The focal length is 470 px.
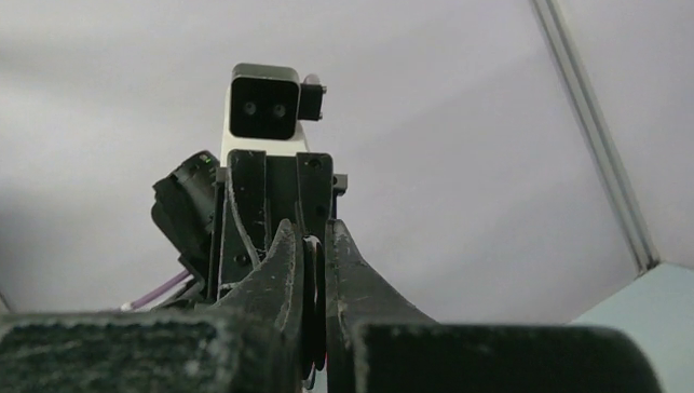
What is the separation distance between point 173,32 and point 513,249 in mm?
708

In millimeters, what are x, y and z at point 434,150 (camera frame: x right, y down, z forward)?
(153, -82, 832)

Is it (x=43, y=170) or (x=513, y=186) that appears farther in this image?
(x=513, y=186)

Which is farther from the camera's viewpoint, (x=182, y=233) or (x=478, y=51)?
(x=478, y=51)

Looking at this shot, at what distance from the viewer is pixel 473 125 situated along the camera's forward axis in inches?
33.33

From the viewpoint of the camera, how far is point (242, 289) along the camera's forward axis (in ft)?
0.294

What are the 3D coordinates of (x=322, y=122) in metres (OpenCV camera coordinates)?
(-0.042, -0.123, 0.770)

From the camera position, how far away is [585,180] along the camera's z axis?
925 mm

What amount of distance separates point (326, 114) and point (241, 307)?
0.707 metres

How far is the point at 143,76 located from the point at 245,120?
1.649 ft

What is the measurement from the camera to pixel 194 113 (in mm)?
711

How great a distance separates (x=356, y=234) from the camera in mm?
809

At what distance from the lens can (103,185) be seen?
686 mm

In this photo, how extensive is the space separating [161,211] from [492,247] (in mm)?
691

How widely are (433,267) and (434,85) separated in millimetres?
323

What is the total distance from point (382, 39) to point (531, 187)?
1.296ft

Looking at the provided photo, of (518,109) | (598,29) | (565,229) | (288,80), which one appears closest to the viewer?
(288,80)

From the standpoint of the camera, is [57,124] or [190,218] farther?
[57,124]

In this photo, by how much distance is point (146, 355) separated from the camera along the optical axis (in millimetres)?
33

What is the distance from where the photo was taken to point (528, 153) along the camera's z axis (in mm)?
884

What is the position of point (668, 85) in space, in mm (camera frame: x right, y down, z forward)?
(479, -166, 713)

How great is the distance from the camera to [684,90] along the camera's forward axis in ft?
2.278

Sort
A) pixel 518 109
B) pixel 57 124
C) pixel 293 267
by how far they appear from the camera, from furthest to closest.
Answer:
1. pixel 518 109
2. pixel 57 124
3. pixel 293 267
